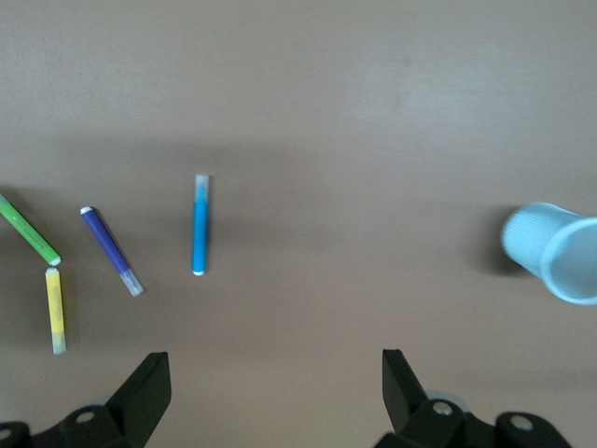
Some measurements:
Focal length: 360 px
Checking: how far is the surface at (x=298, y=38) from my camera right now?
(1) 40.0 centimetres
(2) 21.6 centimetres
(1) 40.0 centimetres

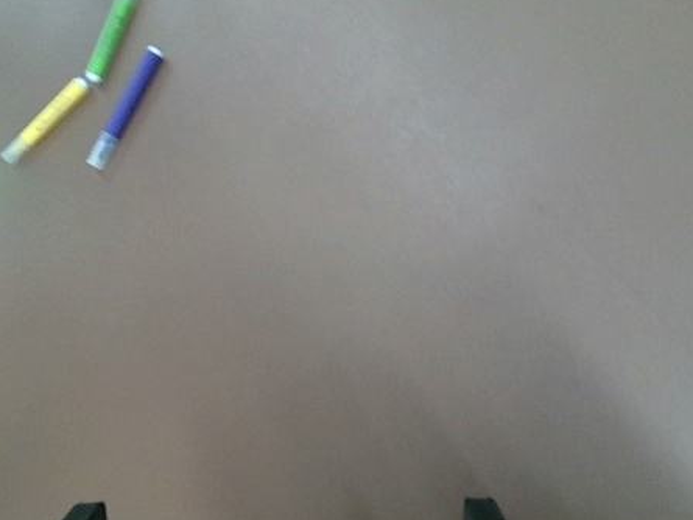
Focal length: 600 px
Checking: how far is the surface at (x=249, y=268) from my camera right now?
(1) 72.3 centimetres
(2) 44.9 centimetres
(2) 44.9 centimetres

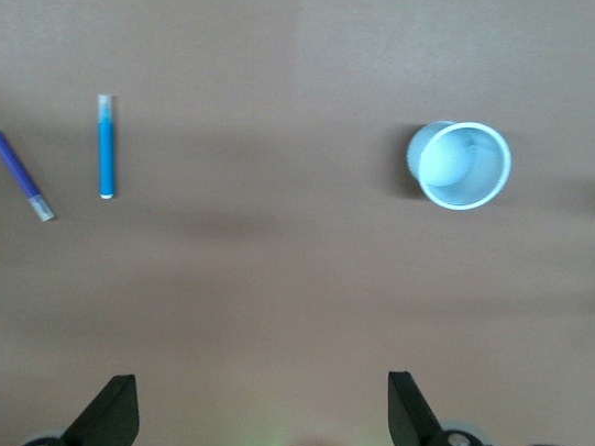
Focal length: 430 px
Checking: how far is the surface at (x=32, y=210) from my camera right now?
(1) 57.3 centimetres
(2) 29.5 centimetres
(1) 57.3 centimetres

